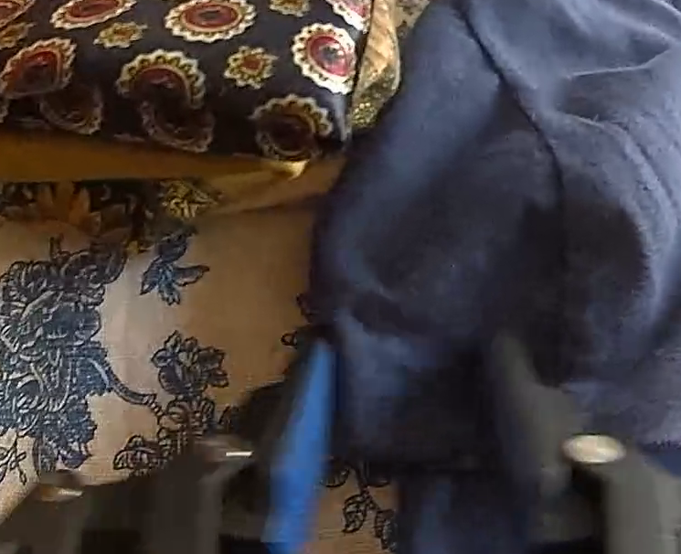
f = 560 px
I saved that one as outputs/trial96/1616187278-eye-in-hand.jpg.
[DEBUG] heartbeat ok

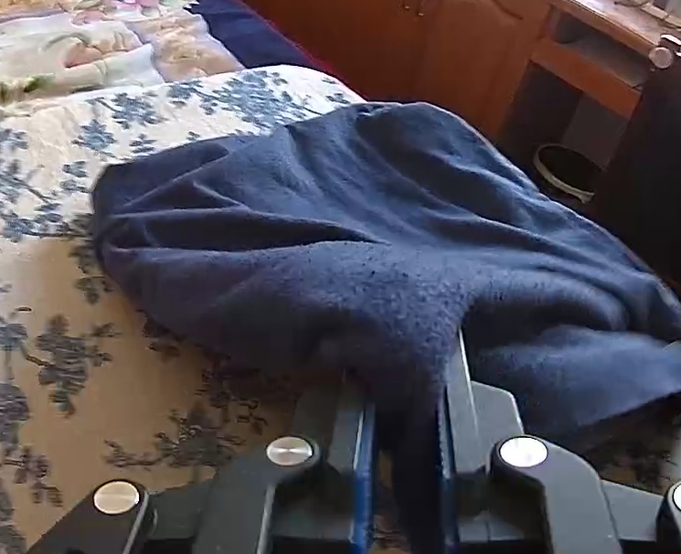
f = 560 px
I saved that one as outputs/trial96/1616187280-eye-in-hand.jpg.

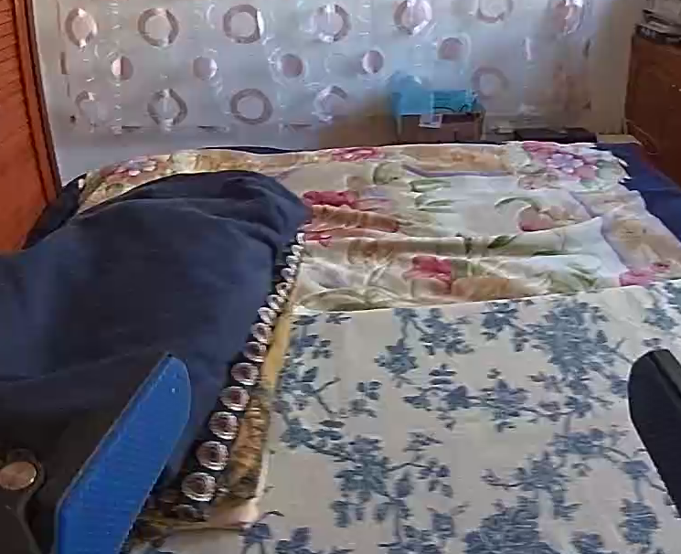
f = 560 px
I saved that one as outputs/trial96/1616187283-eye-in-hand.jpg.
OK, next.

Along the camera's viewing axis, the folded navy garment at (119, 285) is 297 mm out.
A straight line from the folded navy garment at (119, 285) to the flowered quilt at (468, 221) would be 919 mm long.
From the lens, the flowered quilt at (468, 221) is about 1124 mm away.
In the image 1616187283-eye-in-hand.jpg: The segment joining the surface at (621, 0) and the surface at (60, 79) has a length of 2223 mm.
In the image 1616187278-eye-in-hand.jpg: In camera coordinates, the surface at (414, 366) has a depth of 116 mm.
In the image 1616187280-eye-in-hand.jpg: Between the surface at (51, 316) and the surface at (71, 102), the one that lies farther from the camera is the surface at (71, 102).
